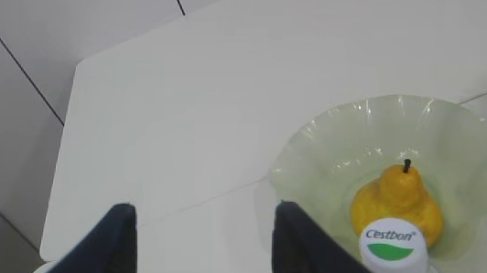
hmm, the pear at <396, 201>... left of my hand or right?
Right.
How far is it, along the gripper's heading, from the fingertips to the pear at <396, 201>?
About 0.230 m.
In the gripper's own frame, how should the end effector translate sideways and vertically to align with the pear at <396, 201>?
Right: 0.165 m; down: 0.130 m.
